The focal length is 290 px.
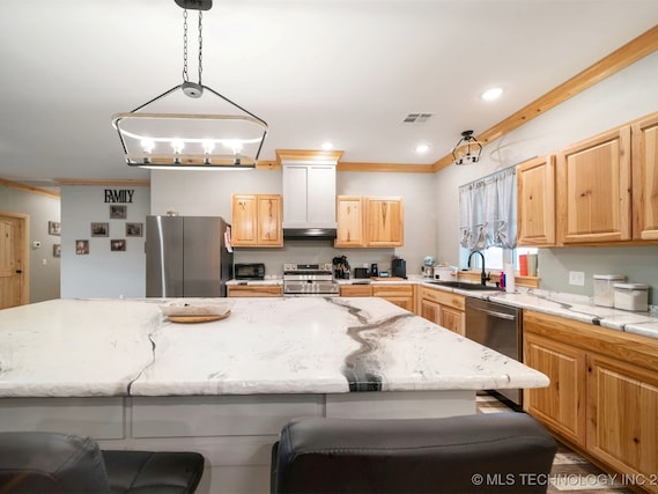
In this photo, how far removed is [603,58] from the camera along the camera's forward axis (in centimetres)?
223

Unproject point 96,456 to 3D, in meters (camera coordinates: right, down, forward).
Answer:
(-0.37, 0.34, 0.45)

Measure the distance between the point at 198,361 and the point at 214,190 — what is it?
3.95 metres

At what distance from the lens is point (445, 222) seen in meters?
4.58

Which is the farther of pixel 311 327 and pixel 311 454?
pixel 311 327

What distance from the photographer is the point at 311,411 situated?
2.95 feet

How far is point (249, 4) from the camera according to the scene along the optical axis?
5.37ft

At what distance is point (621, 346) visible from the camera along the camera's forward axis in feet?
5.36

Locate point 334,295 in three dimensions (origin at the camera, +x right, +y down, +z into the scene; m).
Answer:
(0.06, 0.64, 3.86)

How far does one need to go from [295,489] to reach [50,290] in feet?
27.8

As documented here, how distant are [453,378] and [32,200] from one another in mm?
8388

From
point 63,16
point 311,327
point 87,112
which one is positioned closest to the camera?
point 311,327

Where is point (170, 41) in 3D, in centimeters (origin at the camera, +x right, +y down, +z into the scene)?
(-104, -135, 187)

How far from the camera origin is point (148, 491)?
732 mm

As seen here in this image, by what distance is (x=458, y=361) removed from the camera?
959 millimetres

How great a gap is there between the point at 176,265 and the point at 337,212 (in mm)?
2223

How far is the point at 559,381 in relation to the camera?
6.55ft

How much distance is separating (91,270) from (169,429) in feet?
18.8

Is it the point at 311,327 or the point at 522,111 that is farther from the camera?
the point at 522,111

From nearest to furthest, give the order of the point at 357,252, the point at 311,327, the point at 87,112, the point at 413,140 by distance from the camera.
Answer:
1. the point at 311,327
2. the point at 87,112
3. the point at 413,140
4. the point at 357,252

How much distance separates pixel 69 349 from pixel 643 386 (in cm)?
256

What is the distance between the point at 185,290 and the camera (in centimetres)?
350

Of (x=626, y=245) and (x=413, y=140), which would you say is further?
(x=413, y=140)
